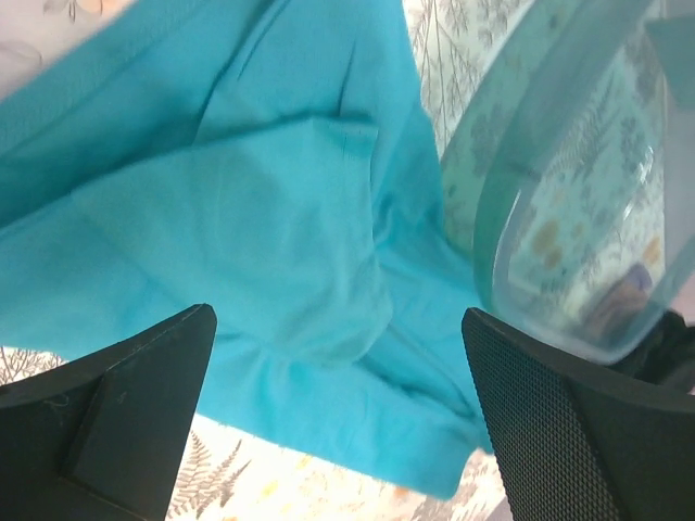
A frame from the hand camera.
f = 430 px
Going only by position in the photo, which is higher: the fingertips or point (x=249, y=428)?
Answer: the fingertips
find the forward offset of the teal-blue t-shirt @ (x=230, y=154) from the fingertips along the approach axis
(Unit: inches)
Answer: 3.1
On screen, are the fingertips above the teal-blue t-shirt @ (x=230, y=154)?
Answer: no
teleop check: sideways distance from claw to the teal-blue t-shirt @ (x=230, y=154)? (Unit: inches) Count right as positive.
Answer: -1.9
